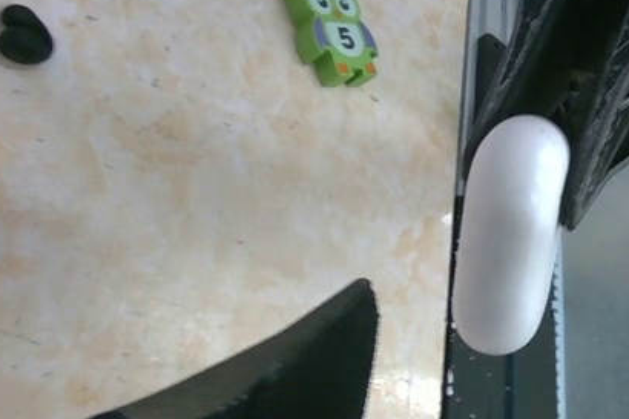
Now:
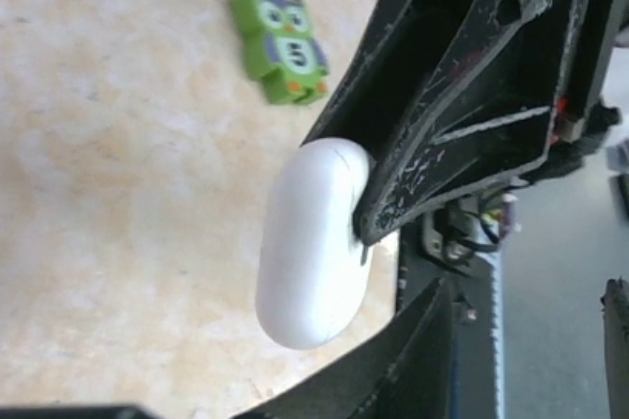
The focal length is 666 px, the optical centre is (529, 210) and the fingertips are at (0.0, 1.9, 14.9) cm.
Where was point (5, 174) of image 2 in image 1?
[79, 154]
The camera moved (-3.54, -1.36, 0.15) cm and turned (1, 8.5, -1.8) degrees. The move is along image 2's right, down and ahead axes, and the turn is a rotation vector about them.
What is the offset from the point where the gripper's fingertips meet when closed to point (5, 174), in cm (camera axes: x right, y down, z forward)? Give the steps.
Same point in image 1: (79, 154)
Lens distortion: small
Corrected for the turn = (79, 154) rotated by (-1, -8.5, 1.8) degrees = (-79, 142)
Shift in x = -79 − 5 = -84 px
Pixels from centre = -79 − 529 = -608 px
Depth = (focal length × move right − pixels from centre × move ahead) ÷ shift = (666 × (-3.54) − (-608) × 0.15) ÷ (-84) = (-2357.64 − (-91.2)) ÷ (-84) = -2266.44 ÷ (-84) = 27.0 cm
Right of the camera ≈ -21.6 cm
Down from the camera ≈ -1.5 cm
Offset = (right, down, depth) − fingertips = (-21.6, -1.5, 27.0) − (0.0, 1.9, 14.9) = (-21.6, -3.4, 12.1) cm
Between the fingers? no
